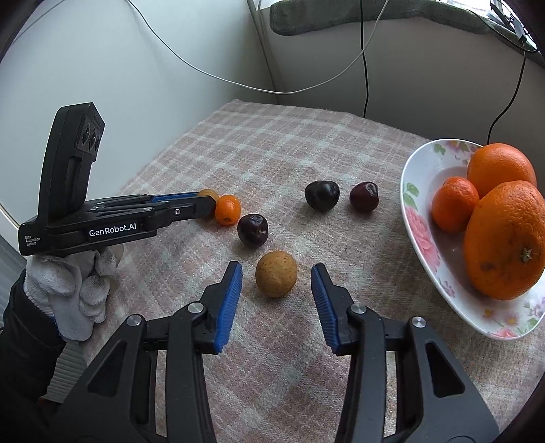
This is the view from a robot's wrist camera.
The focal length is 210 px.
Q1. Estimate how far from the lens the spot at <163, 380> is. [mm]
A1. About 104 mm

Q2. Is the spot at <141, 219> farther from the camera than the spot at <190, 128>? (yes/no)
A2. No

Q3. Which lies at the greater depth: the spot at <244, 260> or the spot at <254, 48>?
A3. The spot at <254, 48>

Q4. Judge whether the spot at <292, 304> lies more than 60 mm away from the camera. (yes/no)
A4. Yes

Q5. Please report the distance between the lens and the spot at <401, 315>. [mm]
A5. About 103 mm

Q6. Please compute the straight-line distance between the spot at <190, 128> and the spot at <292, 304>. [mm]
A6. About 363 mm

